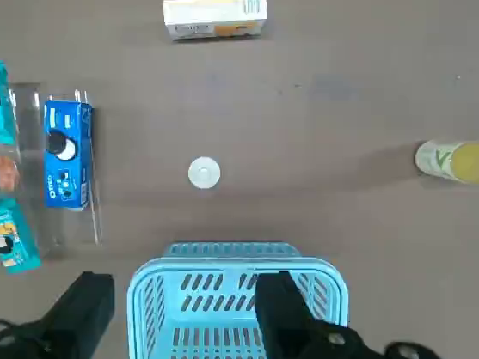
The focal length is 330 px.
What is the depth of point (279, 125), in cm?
61.7
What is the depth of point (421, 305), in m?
0.667
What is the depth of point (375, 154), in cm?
62.3
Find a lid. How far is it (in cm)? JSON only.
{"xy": [205, 173], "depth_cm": 63.0}
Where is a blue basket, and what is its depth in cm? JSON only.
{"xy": [237, 312], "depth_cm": 66.8}
